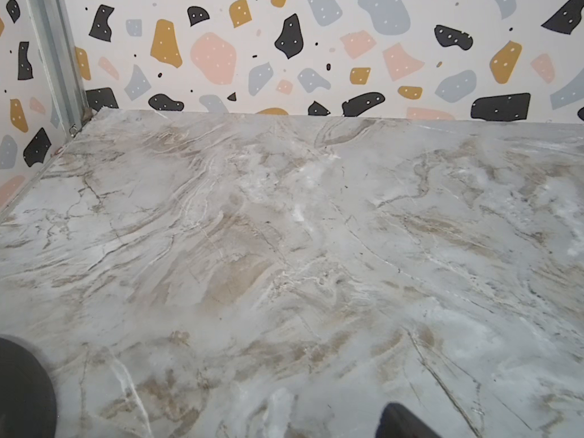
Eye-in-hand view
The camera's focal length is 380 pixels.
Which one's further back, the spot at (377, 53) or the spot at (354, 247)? The spot at (377, 53)
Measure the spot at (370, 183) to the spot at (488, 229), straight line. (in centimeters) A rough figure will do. 9 centimeters
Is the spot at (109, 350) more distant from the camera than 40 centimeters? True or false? False
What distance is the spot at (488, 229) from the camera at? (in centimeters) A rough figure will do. 34 centimeters
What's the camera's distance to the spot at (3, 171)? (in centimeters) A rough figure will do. 36 centimeters
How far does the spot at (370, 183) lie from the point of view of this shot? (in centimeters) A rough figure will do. 38 centimeters
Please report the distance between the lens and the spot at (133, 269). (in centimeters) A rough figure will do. 27 centimeters
